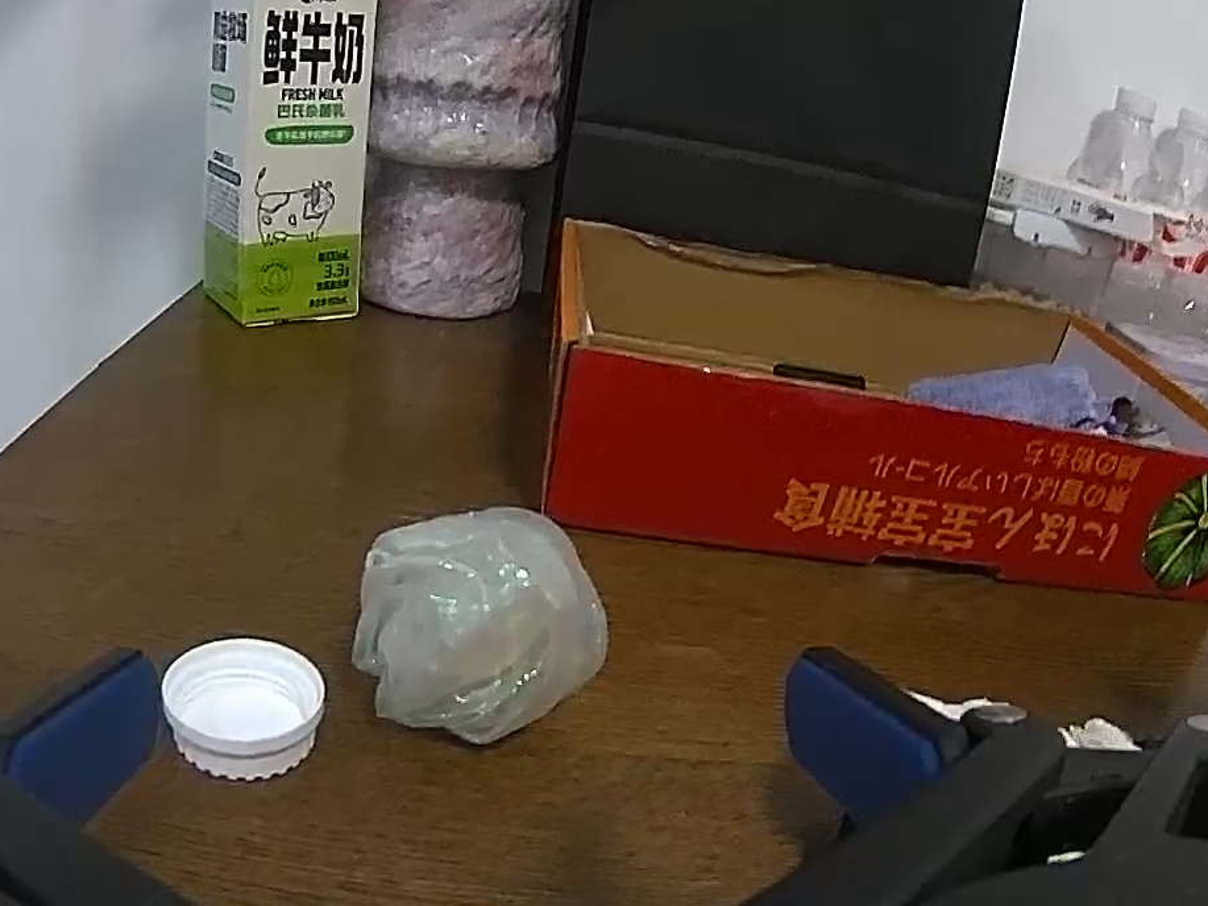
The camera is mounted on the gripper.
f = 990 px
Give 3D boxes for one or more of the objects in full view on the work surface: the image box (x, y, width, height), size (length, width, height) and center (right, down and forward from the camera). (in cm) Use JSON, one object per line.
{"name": "white plastic cap", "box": [162, 639, 163, 141], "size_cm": [3.8, 3.4, 1.7], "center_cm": [-8.9, 6.7, 22.9]}

